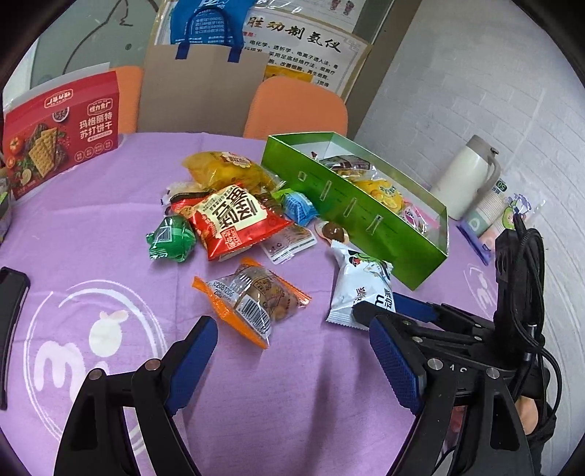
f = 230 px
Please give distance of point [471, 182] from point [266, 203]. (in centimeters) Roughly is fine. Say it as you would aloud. Fifty-eight centimetres.
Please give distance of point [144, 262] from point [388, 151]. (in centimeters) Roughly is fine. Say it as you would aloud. One hundred one centimetres.
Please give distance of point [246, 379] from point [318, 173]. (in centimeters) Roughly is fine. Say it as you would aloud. Twenty-four centimetres.
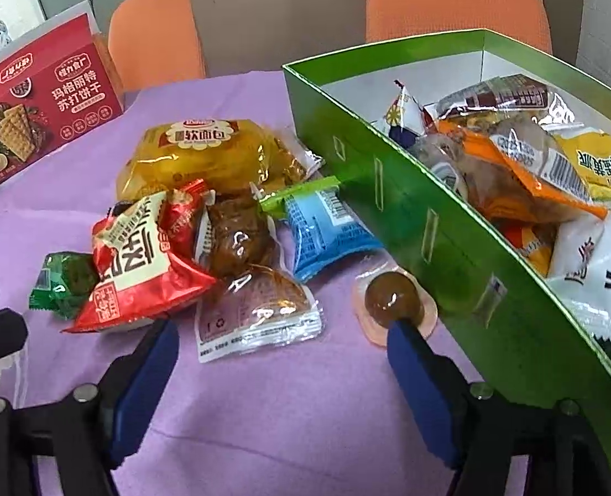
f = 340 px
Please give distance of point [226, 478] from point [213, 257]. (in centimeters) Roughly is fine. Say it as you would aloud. Eleven centimetres.
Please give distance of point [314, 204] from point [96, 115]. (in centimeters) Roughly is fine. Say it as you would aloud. Thirty-six centimetres.
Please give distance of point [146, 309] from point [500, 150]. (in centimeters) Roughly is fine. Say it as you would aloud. Sixteen centimetres.
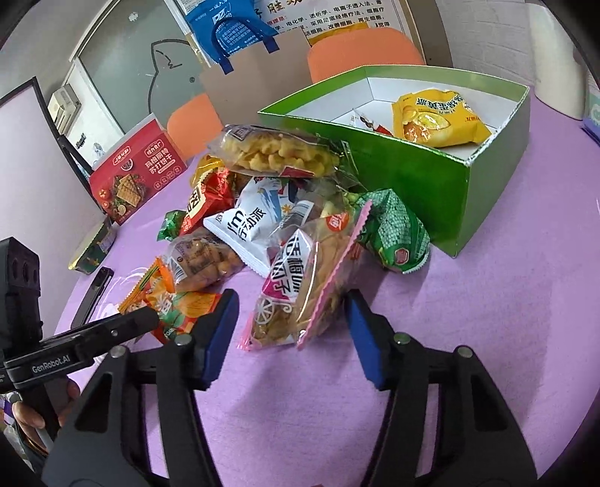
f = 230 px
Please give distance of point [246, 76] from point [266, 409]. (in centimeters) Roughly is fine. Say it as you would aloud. Eighty-eight centimetres.
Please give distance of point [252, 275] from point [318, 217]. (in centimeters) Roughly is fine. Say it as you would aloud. Eight centimetres.
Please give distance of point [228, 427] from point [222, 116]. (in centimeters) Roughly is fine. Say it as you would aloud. Ninety-two centimetres.
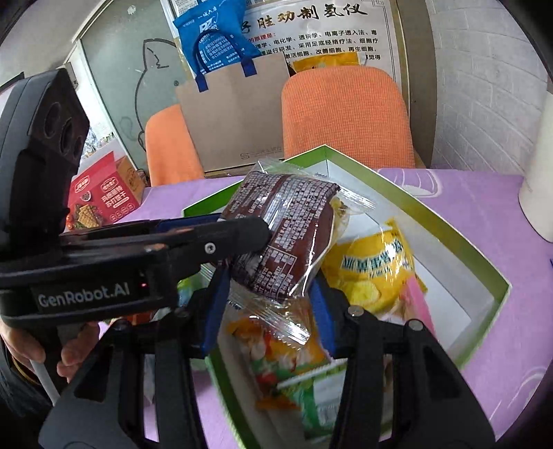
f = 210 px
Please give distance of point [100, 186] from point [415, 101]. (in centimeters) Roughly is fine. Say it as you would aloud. One hundred thirteen centimetres.
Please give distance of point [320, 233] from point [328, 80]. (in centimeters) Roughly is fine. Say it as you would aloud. Fifty-four centimetres.
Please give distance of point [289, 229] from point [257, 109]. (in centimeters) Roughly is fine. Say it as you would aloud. Sixty-five centimetres.
